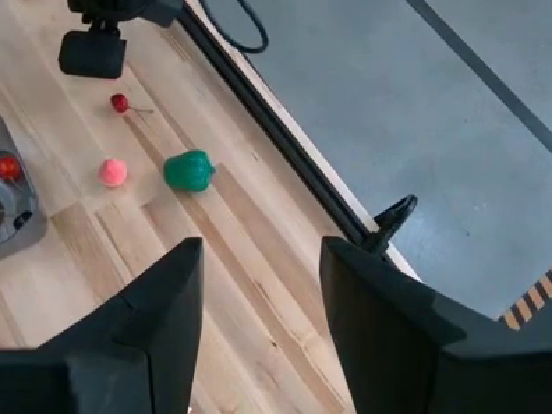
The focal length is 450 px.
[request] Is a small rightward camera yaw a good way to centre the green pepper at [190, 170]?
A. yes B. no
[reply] B
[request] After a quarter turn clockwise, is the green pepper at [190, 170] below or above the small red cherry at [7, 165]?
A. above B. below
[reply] B
